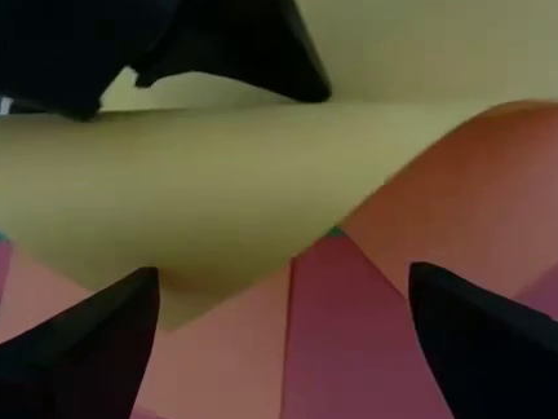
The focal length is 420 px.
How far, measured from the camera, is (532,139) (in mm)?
148

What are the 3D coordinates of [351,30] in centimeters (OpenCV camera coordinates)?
(3.2, -8.1, 19.3)

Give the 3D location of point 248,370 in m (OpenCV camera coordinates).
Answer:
(-0.013, 0.068, 0.175)

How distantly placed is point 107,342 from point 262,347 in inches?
4.44

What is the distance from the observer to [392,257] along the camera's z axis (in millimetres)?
159

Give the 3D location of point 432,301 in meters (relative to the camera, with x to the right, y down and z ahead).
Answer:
(0.032, 0.020, 0.093)

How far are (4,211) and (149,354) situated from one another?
65mm

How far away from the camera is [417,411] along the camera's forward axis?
0.466 ft

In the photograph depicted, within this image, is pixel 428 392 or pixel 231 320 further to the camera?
pixel 231 320

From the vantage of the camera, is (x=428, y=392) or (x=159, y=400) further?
(x=159, y=400)

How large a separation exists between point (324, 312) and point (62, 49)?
0.126m

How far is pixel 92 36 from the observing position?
89mm

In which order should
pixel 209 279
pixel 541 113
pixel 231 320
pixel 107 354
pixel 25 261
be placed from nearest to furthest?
1. pixel 107 354
2. pixel 209 279
3. pixel 541 113
4. pixel 231 320
5. pixel 25 261

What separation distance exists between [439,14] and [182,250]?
0.463 feet

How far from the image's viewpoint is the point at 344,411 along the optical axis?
15.3cm

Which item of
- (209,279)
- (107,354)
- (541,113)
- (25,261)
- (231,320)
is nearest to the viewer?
(107,354)

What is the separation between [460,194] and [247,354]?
0.105 meters

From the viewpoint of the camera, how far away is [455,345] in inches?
3.35

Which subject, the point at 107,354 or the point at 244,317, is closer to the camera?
the point at 107,354

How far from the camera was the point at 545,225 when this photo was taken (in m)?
0.140

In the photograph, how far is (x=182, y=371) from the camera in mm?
190

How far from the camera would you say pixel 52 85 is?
0.095 m

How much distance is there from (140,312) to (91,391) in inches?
0.85
